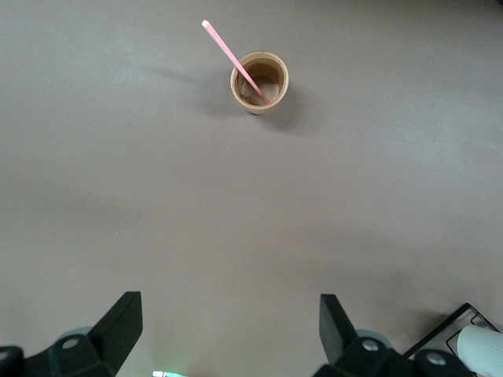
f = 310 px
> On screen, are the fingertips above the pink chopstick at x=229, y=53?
Nope
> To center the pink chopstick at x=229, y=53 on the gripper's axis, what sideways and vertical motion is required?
17 mm to the left and 208 mm up
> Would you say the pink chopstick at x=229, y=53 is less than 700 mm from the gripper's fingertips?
Yep
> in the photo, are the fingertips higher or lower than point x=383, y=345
Higher
